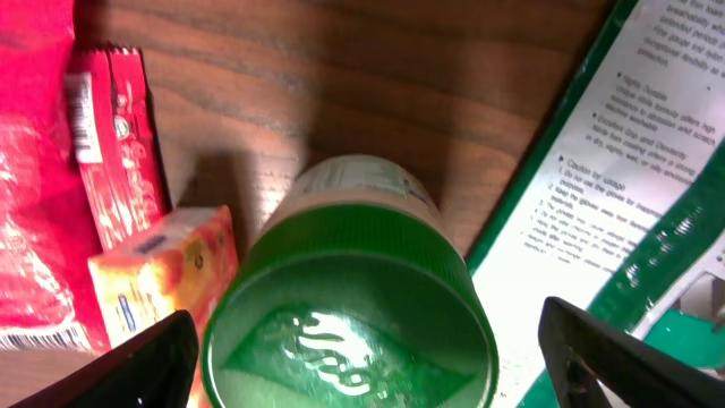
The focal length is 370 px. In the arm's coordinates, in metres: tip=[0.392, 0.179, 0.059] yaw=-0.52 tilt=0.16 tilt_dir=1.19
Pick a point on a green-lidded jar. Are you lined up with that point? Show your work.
Green-lidded jar: at (352, 296)
Going straight down, the gripper lands at: (358, 337)
Error right in the picture ≈ -0.002 m
Error up in the picture ≈ 0.021 m
Picture right, in the arm's axes = (cos(yaw), sin(yaw)) = (cos(-0.52), sin(-0.52)) = (0.868, -0.497)
Picture up, in the arm's axes = (-sin(yaw), cos(yaw)) = (0.497, 0.868)
Move = error right · picture right + error up · picture up = -0.002 · (0.868, -0.497) + 0.021 · (0.497, 0.868) = (0.009, 0.019) m
Goal = tip + move = (0.392, 0.179) + (0.009, 0.019) = (0.401, 0.198) m
Distance to move = √(0.009² + 0.019²) = 0.021 m
Lined up (within 0.02 m)? 0.021 ≥ 0.02, so no
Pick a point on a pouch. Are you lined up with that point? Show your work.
Pouch: at (612, 170)
Going straight down, the gripper lands at: (358, 337)
Error right in the picture ≈ 0.093 m
Error up in the picture ≈ 0.034 m
Picture right, in the arm's axes = (cos(yaw), sin(yaw)) = (cos(-0.52), sin(-0.52)) = (0.868, -0.497)
Picture up, in the arm's axes = (-sin(yaw), cos(yaw)) = (0.497, 0.868)
Move = error right · picture right + error up · picture up = 0.093 · (0.868, -0.497) + 0.034 · (0.497, 0.868) = (0.098, -0.017) m
Goal = tip + move = (0.392, 0.179) + (0.098, -0.017) = (0.490, 0.162) m
Distance to move = √(0.098² + (-0.017)²) = 0.099 m
Lined up (within 0.02 m)? 0.099 ≥ 0.02, so no
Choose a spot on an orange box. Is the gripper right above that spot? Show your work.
Orange box: at (160, 266)
Going straight down, the gripper lands at: (358, 337)
Error right in the picture ≈ -0.061 m
Error up in the picture ≈ 0.010 m
Picture right, in the arm's axes = (cos(yaw), sin(yaw)) = (cos(-0.52), sin(-0.52)) = (0.868, -0.497)
Picture up, in the arm's axes = (-sin(yaw), cos(yaw)) = (0.497, 0.868)
Move = error right · picture right + error up · picture up = -0.061 · (0.868, -0.497) + 0.010 · (0.497, 0.868) = (-0.048, 0.039) m
Goal = tip + move = (0.392, 0.179) + (-0.048, 0.039) = (0.344, 0.218) m
Distance to move = √((-0.048)² + 0.039²) = 0.062 m
Lined up (within 0.02 m)? 0.062 ≥ 0.02, so no
